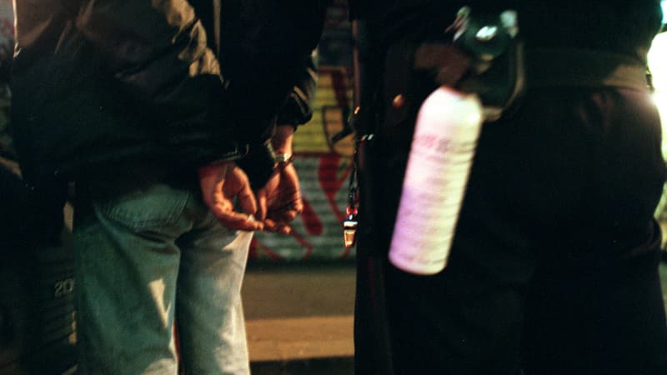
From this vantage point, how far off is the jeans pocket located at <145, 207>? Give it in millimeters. That's 1233 mm.
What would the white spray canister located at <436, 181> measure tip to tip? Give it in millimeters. Around 243 mm, longest side.
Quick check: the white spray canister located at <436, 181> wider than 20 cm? no
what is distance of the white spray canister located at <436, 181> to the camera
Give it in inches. Somewhere near 38.5 in.
